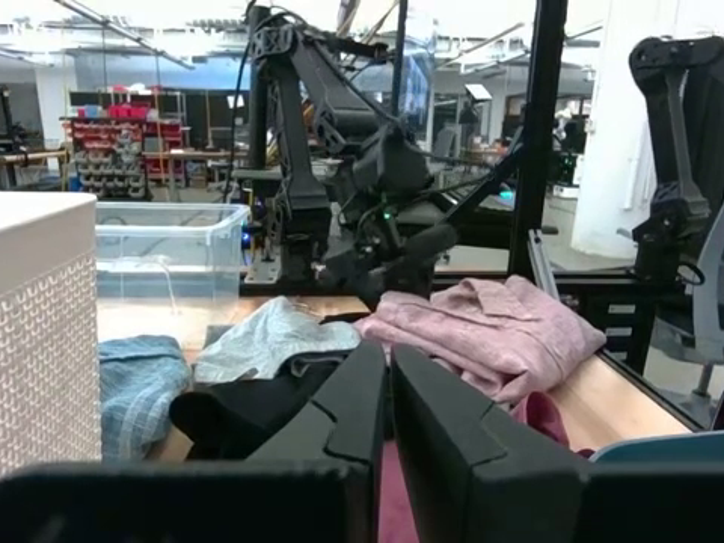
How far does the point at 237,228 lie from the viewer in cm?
64.2

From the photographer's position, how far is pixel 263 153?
141.5 centimetres

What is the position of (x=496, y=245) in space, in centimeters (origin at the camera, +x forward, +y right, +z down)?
(95.3, 25.9, -5.1)

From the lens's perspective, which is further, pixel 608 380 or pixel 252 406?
pixel 608 380

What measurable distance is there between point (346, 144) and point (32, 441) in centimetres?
45.3

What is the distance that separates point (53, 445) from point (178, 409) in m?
0.15

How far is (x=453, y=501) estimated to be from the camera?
67 millimetres

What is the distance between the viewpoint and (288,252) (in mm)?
771

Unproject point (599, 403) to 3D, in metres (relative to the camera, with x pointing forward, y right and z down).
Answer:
(0.527, 0.253, 0.141)

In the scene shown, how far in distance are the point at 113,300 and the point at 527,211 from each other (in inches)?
25.04

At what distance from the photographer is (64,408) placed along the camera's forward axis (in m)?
0.21

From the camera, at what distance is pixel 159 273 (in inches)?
21.44

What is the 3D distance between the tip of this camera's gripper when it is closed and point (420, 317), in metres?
0.45

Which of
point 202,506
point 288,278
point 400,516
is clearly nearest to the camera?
point 202,506

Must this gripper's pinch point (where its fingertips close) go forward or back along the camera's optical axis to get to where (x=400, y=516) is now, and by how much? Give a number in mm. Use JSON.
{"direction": "forward", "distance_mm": 202}

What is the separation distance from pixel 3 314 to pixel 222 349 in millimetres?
377

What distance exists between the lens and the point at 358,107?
23.05 inches

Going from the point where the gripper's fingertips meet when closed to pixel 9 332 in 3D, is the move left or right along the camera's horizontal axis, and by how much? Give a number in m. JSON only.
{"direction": "left", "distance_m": 0.132}

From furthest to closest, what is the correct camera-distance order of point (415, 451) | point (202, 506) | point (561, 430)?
point (561, 430) → point (415, 451) → point (202, 506)

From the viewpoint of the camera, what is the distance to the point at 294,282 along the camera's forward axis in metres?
0.80

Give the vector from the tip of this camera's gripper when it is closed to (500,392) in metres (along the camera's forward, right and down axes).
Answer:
(0.352, 0.123, 0.093)

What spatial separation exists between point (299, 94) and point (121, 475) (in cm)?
76.0

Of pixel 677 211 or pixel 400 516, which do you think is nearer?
pixel 400 516

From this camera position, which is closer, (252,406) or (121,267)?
(252,406)

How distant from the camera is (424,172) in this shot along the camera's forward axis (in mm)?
573

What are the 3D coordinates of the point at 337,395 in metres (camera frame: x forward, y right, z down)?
(0.077, -0.004, 0.020)

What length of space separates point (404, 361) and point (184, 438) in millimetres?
349
